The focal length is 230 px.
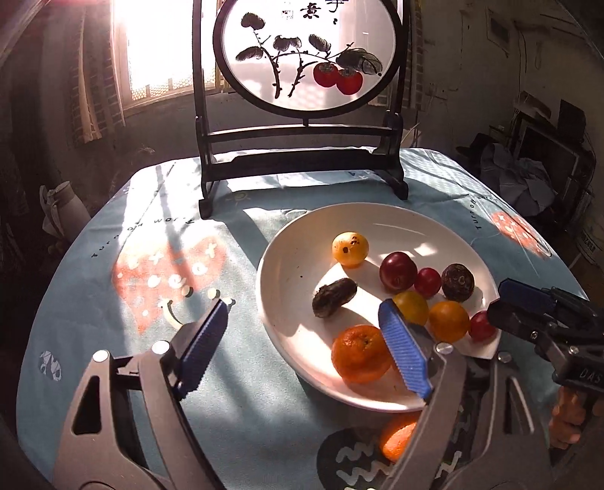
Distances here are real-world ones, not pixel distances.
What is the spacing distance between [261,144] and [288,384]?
0.888 m

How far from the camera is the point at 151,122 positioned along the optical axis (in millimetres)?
757

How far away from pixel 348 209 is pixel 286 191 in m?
0.129

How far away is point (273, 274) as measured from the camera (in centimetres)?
22.1

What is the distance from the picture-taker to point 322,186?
16.13 inches

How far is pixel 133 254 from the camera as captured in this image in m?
0.249

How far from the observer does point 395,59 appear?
0.879 ft

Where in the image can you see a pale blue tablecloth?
[225, 377]

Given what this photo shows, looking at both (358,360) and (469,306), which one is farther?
(469,306)

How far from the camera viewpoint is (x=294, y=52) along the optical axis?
27.7cm

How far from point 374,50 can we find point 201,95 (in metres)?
0.284

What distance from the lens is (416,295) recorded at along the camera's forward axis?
0.583ft

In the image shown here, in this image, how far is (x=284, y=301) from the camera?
20.9cm

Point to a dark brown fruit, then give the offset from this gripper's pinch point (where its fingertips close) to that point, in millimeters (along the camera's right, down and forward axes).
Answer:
(334, 297), offset (27, 13, 55)

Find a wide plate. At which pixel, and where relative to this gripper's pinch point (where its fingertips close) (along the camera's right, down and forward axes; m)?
[302, 264], offset (0.000, -0.007, 0.121)

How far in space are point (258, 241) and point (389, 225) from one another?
172 mm

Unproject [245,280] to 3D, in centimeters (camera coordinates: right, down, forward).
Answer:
(-6.0, 4.4, 24.0)

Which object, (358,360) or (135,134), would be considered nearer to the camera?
(358,360)

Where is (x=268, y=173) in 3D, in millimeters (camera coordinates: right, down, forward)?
(-60, -115, 396)

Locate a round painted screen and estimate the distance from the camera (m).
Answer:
[307, 56], 0.281 m

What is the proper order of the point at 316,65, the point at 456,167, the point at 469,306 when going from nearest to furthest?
the point at 469,306
the point at 316,65
the point at 456,167
